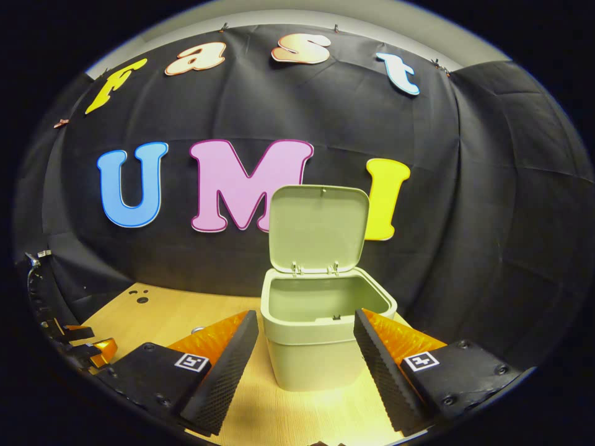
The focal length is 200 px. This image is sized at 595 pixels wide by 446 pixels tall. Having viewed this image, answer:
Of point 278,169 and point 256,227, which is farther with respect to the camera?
point 256,227

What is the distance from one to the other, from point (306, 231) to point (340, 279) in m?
0.15

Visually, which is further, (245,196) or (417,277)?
(417,277)

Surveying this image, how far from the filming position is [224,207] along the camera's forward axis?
0.55 m

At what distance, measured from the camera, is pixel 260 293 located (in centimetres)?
71.8

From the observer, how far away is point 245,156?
50.7 cm

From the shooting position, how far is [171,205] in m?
0.52

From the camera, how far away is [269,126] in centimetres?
48.9

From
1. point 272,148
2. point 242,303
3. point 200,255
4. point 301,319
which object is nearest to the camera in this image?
point 301,319

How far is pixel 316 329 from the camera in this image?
21.1 cm

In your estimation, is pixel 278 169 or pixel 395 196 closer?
pixel 278 169

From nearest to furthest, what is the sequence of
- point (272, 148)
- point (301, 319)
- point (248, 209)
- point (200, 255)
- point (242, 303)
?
point (301, 319), point (272, 148), point (248, 209), point (200, 255), point (242, 303)

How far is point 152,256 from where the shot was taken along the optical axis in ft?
1.93

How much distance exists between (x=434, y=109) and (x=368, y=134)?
369 mm

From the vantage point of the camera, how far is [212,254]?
24.05 inches

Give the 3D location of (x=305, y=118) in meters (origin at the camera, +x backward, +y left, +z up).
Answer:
(-0.493, -0.019, 0.336)

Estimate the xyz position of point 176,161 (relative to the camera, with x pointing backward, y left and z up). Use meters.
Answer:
(-0.481, 0.354, 0.208)

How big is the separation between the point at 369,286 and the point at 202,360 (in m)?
0.34

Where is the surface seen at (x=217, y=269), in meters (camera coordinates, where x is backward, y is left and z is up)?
(-0.647, 0.283, -0.185)

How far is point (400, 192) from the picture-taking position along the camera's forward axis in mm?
586

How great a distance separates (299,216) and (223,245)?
0.35m

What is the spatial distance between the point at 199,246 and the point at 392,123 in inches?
30.43

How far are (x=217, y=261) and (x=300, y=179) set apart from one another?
0.41 meters
